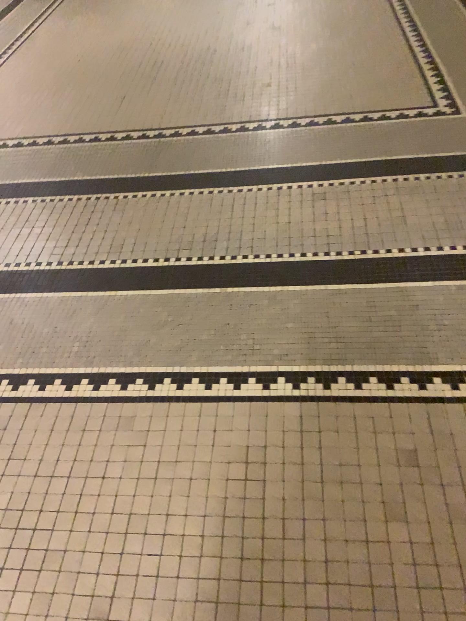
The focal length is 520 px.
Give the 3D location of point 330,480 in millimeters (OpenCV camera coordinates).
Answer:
(227, 407, 1190)

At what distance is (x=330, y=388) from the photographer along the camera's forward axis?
1.36 m

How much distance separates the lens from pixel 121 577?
1.10m

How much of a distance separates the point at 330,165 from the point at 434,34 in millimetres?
1500

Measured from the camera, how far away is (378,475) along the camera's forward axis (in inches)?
46.6

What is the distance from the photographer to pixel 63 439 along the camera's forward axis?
1354 millimetres

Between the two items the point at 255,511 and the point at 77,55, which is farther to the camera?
the point at 77,55

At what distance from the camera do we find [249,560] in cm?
109

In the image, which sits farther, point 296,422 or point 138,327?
point 138,327

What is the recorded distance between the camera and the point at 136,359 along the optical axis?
151 cm

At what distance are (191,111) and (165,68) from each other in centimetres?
70

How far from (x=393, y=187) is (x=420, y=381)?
2.99 feet

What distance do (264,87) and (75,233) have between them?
1.40 m

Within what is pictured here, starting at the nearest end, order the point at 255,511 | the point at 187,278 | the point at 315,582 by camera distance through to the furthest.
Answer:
the point at 315,582, the point at 255,511, the point at 187,278

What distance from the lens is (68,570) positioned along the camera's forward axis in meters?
1.12

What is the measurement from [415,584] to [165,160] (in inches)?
74.1

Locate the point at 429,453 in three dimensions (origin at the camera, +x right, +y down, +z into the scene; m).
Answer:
(0.46, 0.35, 1.21)

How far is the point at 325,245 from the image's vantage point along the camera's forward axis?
5.86 ft

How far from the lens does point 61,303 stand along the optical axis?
173 centimetres

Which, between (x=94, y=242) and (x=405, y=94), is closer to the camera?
(x=94, y=242)

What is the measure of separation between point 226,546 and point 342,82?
7.76 ft

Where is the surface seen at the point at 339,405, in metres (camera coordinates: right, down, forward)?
(0.28, 0.26, 1.33)

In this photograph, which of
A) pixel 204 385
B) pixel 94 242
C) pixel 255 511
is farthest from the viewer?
pixel 94 242
